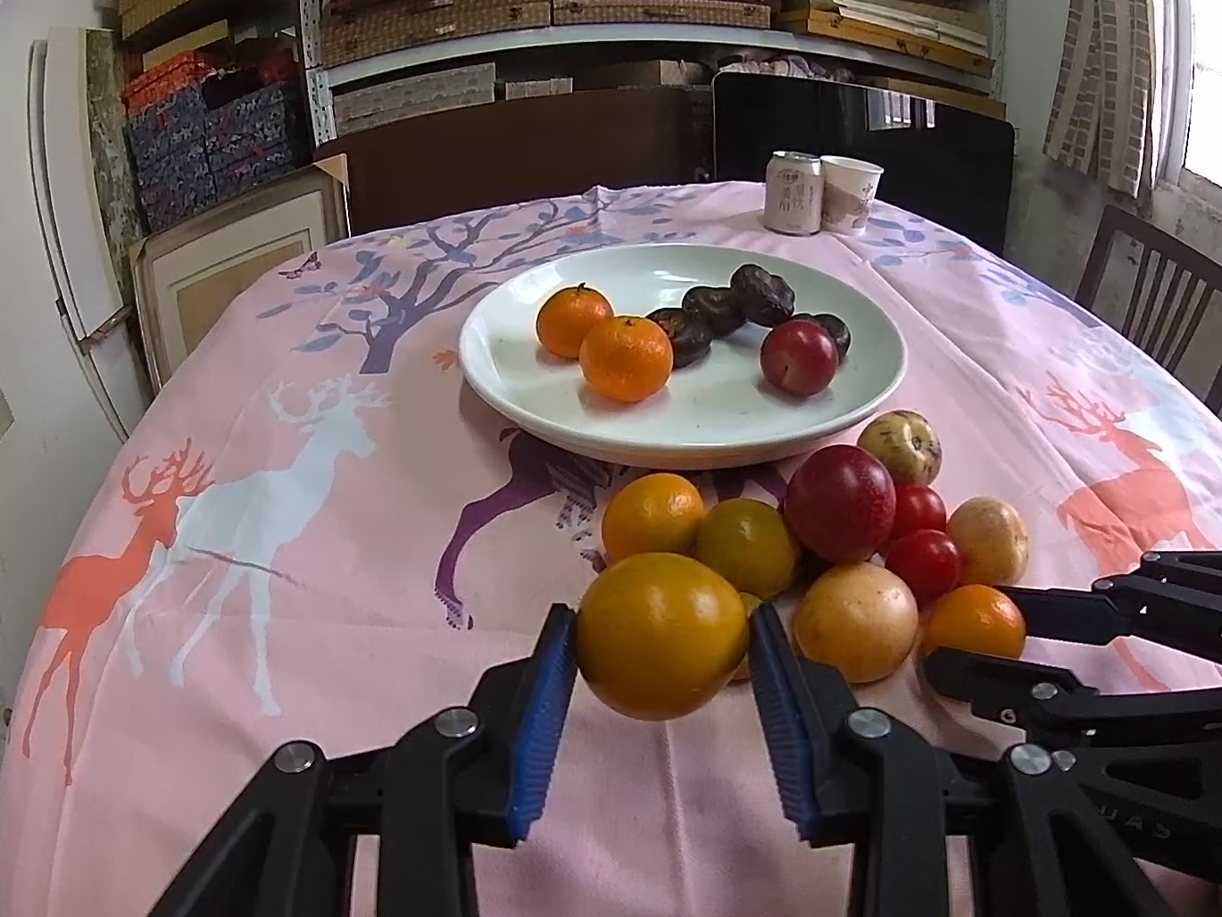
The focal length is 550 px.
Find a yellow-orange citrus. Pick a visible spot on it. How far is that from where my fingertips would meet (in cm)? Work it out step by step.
Where the fingertips would meet: at (659, 627), depth: about 13.1 cm
Yellow-orange citrus: at (660, 634), depth: about 10.5 cm
Ahead = object depth - fingertip depth = 10.5 - 13.1 = -2.6 cm
Right of the fingertips: about 0.0 cm
Down from the fingertips: about -0.5 cm
Total distance = sqrt(ahead^2 + right^2 + down^2) = sqrt((-2.6)^2 + 0.0^2 + (-0.5)^2) = 2.6 cm
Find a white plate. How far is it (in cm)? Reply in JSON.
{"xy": [526, 379], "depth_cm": 29.9}
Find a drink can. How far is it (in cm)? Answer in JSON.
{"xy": [791, 194], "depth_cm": 51.8}
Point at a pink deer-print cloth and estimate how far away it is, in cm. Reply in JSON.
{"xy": [267, 522], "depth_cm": 21.9}
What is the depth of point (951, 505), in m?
0.234
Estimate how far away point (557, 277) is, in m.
0.365
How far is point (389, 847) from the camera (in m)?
0.049
